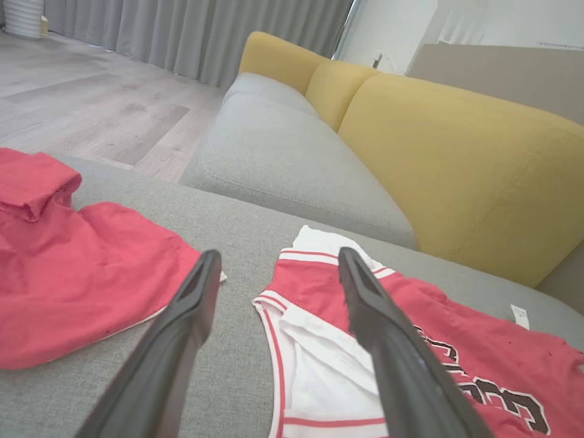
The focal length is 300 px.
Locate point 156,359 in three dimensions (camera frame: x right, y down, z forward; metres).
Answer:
(-0.029, 0.030, 0.061)

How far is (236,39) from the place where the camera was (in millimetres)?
3277

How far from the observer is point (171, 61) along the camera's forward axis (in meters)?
3.272

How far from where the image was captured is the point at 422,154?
0.877 metres

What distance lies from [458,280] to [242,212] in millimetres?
351

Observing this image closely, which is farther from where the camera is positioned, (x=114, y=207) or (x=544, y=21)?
(x=544, y=21)

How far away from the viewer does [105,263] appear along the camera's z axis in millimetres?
230

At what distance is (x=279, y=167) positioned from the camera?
2.226 feet

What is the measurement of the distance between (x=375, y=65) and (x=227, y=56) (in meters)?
1.855

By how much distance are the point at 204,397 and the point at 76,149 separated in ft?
4.303

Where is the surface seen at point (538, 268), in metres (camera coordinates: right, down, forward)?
(0.589, 0.119, 0.714)

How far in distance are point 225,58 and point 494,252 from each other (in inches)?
136.74

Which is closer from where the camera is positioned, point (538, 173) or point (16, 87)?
point (538, 173)

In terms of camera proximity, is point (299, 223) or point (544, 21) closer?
point (299, 223)

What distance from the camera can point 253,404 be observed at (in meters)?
0.191

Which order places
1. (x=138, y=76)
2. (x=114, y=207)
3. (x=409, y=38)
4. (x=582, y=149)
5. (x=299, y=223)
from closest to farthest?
(x=114, y=207) < (x=299, y=223) < (x=582, y=149) < (x=409, y=38) < (x=138, y=76)

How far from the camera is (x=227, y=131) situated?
2.647 feet

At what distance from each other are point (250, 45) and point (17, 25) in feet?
6.539

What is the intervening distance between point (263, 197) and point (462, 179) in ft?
1.540

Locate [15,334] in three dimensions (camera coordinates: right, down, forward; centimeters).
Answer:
(-16.0, 6.7, 15.6)

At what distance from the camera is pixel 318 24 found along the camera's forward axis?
3.310 meters

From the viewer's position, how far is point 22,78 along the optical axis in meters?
1.576

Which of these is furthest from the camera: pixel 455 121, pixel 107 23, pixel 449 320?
pixel 107 23
